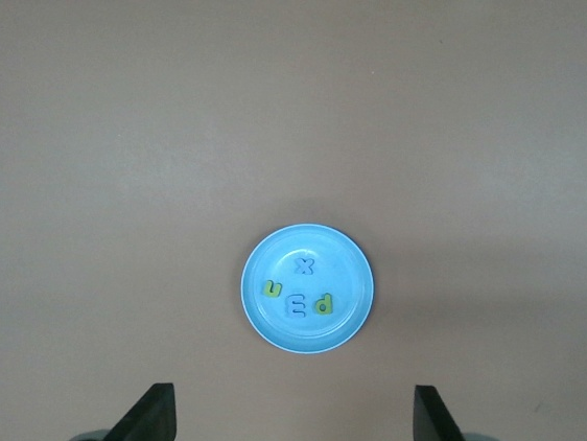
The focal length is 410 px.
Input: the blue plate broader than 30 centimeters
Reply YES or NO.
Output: NO
